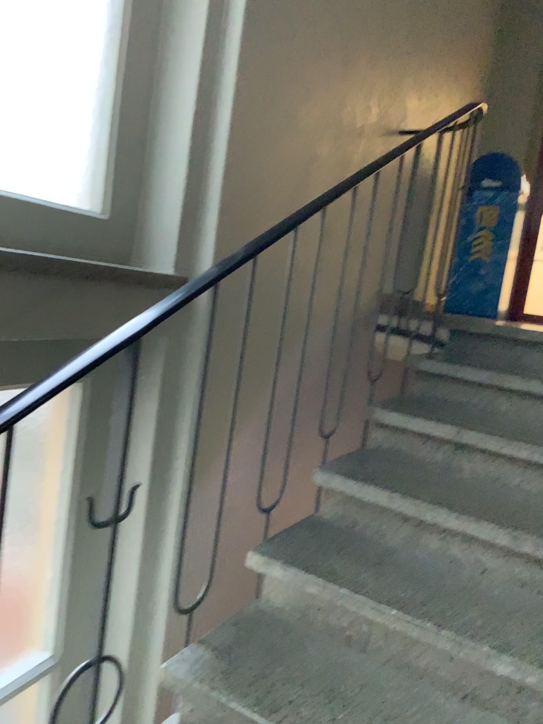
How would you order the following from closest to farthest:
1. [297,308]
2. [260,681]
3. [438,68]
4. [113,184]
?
[260,681]
[113,184]
[297,308]
[438,68]

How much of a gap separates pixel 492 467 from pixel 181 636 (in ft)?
3.59

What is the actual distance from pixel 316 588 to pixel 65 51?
1.43 meters

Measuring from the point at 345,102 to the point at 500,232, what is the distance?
6.74ft

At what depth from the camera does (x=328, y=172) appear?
2.39 meters

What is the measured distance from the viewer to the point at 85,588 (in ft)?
5.91

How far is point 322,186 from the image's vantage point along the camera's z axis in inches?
93.9

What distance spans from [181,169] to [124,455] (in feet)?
2.73

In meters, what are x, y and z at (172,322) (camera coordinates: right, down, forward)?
(-0.28, -0.09, 1.73)

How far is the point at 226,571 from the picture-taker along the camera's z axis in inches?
86.7

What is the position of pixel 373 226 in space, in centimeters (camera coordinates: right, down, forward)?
(48, -60, 284)

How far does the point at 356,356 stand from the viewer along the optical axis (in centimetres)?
312

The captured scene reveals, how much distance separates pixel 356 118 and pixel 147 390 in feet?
5.10

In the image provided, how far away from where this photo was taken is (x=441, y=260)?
267cm

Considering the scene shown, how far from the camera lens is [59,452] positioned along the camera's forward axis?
178cm

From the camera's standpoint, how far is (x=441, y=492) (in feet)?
5.85

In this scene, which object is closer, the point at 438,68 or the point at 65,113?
the point at 65,113

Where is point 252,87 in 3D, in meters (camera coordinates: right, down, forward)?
(-0.06, -0.80, 1.81)

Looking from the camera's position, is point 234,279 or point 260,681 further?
point 234,279

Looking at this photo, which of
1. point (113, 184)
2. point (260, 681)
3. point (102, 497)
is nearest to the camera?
point (260, 681)

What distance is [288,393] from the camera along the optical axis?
8.03ft

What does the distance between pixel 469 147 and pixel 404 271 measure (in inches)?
38.2

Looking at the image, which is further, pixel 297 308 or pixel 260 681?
pixel 297 308
